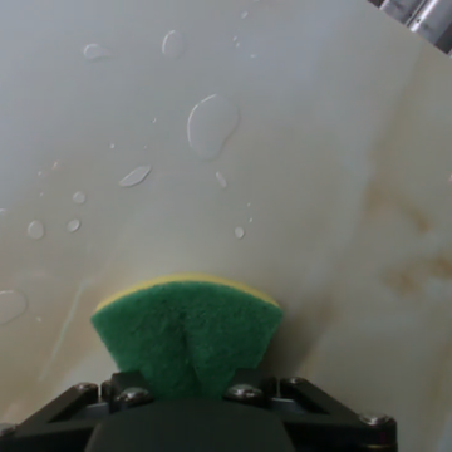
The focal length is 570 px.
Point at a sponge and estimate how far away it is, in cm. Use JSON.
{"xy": [185, 327], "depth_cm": 17.9}
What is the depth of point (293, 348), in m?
0.268
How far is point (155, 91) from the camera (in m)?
0.257
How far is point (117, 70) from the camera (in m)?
0.256
